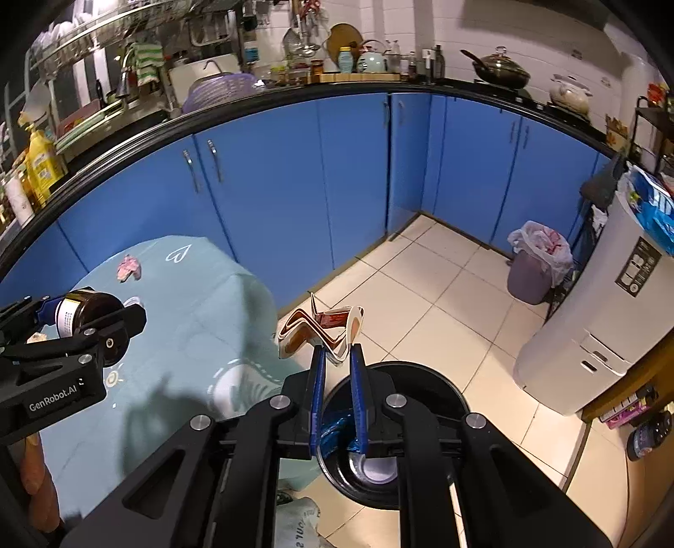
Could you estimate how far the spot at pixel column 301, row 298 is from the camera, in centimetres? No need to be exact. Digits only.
106
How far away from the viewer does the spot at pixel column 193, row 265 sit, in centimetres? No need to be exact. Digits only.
35
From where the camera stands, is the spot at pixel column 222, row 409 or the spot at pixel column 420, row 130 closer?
spot at pixel column 222, row 409
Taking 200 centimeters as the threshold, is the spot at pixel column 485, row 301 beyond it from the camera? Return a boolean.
false
